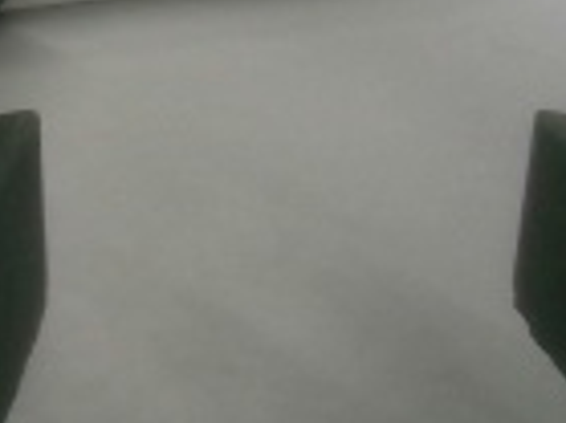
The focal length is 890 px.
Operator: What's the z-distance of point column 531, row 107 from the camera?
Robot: 14.7 centimeters.
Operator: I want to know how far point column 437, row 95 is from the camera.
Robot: 14.8 centimeters.
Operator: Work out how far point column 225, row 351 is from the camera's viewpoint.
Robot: 12.6 centimeters.
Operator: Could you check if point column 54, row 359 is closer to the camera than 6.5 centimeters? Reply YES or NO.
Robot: NO.
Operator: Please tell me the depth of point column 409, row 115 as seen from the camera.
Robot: 14.6 centimeters.
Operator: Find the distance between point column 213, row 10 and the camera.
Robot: 15.7 centimeters.
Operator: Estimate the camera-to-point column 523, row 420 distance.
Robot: 12.2 centimeters.
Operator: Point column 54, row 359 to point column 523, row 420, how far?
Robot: 6.4 centimeters.
